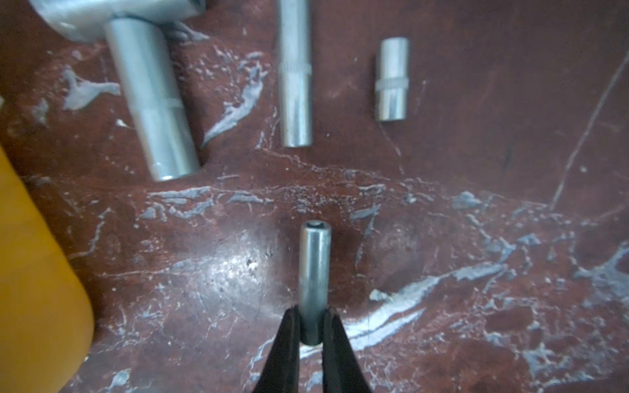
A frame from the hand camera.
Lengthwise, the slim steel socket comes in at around 5 centimetres.
